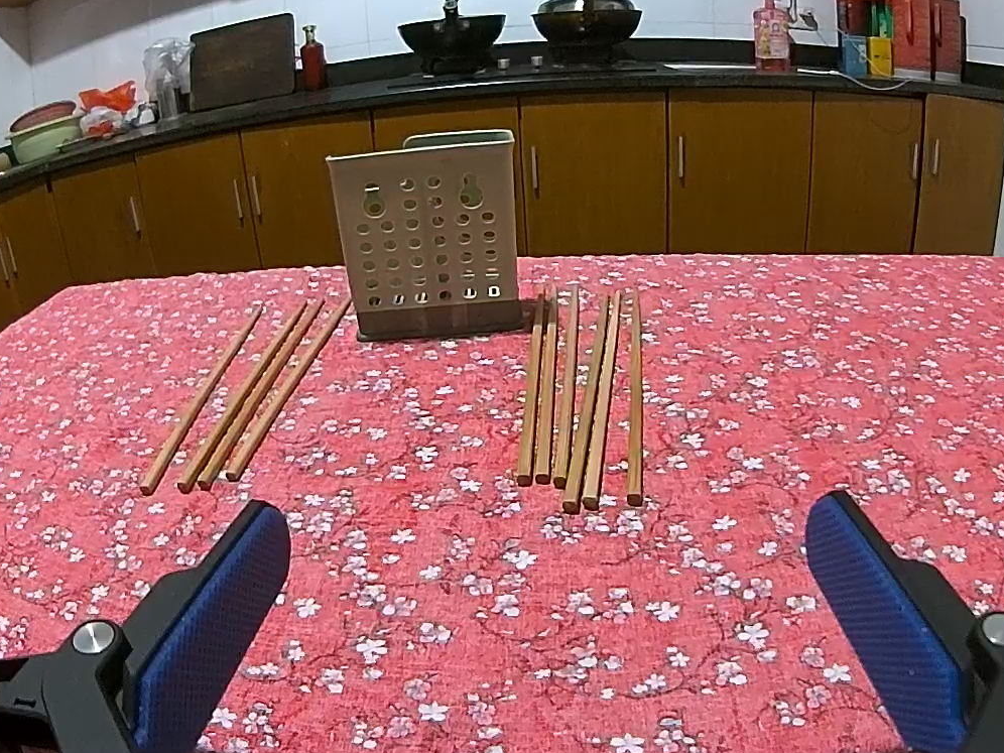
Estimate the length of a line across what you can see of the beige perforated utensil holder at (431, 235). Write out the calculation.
Physical size ≈ 13.1 cm
Edges: (341, 245), (516, 228)
Size in the image = √((516 − 341)² + (245 − 228)²) = 176 px
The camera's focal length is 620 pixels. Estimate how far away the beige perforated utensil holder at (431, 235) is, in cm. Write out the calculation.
Distance from the camera = focal length × physical size / size in the image = 620 × 13.1 / 176 = 46.1 cm
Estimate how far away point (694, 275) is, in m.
0.57
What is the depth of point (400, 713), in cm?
18.9
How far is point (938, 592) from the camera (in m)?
0.07
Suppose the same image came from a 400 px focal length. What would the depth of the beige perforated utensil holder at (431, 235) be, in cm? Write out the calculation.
Distance from the camera = focal length × physical size / size in the image = 400 × 13.1 / 176 = 29.8 cm
